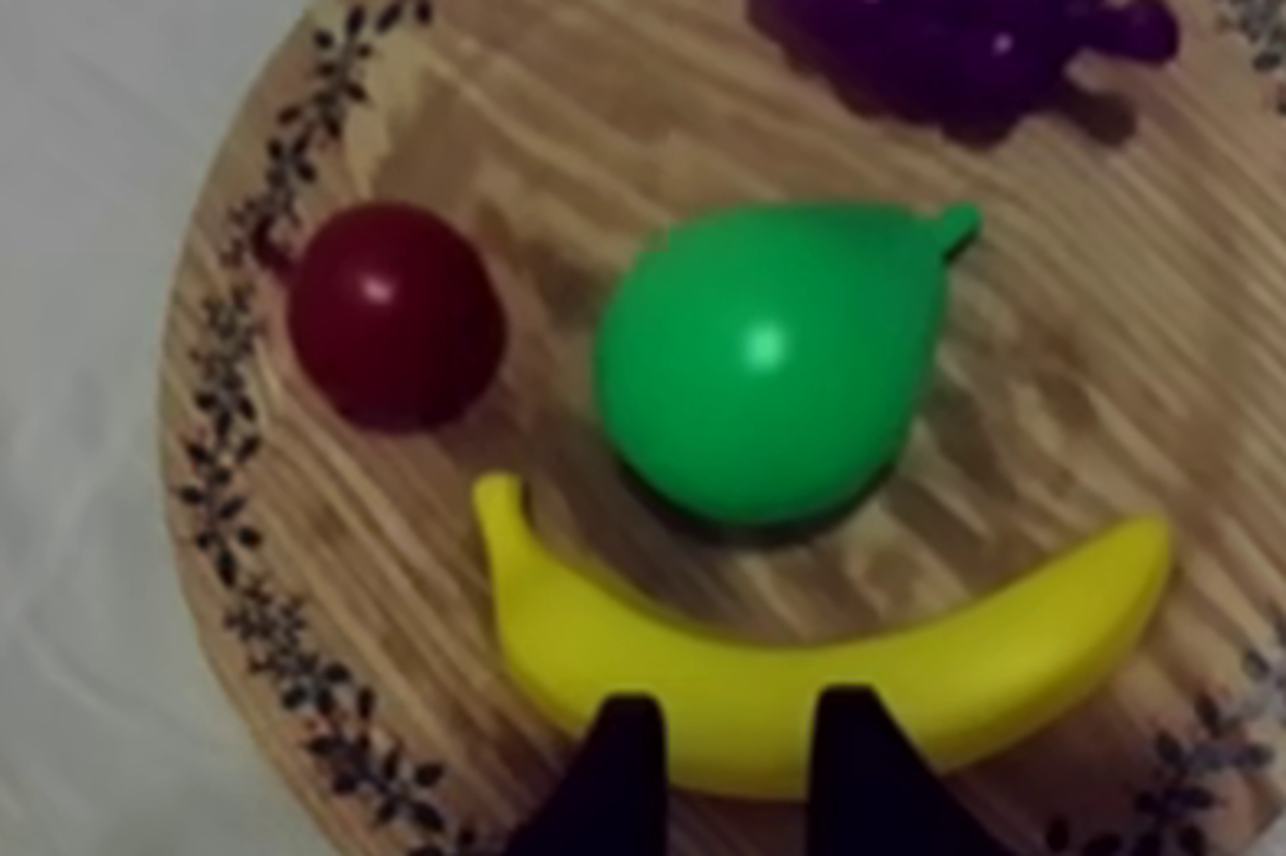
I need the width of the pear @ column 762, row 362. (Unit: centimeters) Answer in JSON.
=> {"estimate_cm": 6.9}
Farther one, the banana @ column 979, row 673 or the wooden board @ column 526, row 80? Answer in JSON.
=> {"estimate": "wooden board"}
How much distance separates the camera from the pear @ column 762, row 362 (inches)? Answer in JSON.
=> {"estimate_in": 9.4}
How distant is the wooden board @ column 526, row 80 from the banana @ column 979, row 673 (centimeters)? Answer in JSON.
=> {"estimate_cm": 19.6}
